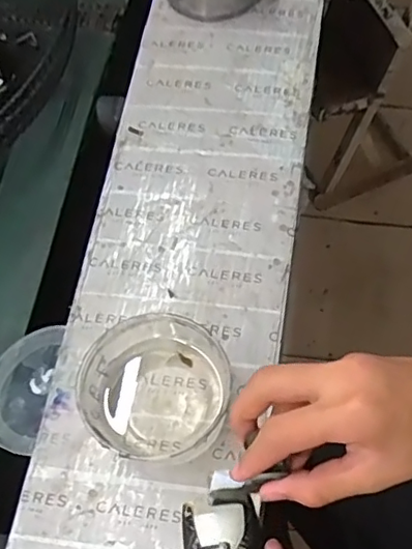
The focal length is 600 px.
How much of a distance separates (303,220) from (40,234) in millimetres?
1077

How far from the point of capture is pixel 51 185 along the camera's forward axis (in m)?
0.68

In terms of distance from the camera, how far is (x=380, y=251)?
157.8 cm

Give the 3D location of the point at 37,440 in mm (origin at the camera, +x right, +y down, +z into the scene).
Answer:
(-143, 144, 523)

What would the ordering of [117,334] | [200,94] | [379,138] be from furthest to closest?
[379,138] > [200,94] > [117,334]

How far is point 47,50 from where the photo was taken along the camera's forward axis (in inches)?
28.17

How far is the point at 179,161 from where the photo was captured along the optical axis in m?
0.65

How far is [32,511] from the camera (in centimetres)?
49.2

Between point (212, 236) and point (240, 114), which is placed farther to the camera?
point (240, 114)

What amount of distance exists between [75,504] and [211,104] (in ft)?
1.42

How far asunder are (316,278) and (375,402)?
1275 mm

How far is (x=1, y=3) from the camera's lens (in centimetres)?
80.3

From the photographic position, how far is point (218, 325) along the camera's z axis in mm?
554

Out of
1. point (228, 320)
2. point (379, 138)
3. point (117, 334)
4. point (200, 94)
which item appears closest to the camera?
point (117, 334)

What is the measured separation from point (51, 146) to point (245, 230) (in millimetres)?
245

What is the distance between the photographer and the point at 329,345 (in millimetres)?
1436

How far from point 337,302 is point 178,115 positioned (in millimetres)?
929

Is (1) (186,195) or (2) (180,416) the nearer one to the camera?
(2) (180,416)

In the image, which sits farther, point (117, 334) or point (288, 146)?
point (288, 146)

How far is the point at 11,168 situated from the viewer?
2.309 ft

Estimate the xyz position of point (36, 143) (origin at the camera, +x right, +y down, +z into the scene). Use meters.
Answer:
(-0.178, -0.135, 0.708)

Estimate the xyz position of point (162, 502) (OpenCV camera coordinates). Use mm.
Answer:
(-36, 187, 480)

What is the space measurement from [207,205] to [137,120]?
13.6 cm
